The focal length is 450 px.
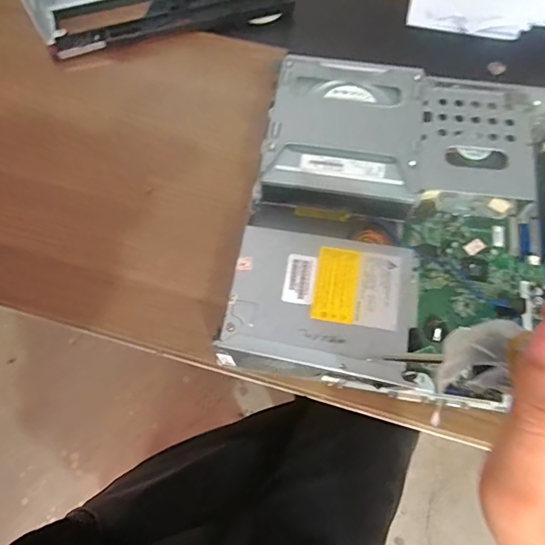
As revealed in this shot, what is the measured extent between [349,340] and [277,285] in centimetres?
7.4

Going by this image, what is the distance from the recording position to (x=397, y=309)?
1.198ft

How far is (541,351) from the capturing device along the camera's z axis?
0.449 feet

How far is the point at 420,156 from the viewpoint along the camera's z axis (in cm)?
43.0

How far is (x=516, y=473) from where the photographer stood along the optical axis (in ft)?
0.466

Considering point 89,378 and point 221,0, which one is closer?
point 221,0

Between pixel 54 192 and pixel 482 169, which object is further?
pixel 54 192

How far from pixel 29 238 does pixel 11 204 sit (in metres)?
0.047

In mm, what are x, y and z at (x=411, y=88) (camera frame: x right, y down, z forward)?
(141, -186, 461)

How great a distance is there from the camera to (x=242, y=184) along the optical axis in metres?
0.512

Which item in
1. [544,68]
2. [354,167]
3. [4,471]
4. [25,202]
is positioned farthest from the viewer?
[4,471]

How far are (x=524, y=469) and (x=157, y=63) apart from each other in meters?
0.595

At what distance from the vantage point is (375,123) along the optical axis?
44.7 centimetres

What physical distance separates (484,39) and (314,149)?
343 millimetres

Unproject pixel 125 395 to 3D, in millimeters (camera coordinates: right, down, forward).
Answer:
(-364, 306, 1108)

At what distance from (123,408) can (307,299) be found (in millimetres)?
885

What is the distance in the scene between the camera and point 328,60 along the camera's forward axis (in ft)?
1.566

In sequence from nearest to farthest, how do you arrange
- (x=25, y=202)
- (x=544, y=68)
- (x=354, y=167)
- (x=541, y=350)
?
(x=541, y=350)
(x=354, y=167)
(x=25, y=202)
(x=544, y=68)

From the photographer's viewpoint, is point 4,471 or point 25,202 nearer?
point 25,202

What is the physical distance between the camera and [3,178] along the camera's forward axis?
1.688ft

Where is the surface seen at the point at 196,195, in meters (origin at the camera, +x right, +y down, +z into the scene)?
(-0.085, -0.086, 0.508)

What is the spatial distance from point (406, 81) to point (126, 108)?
322 mm

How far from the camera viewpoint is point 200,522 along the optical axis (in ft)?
1.456
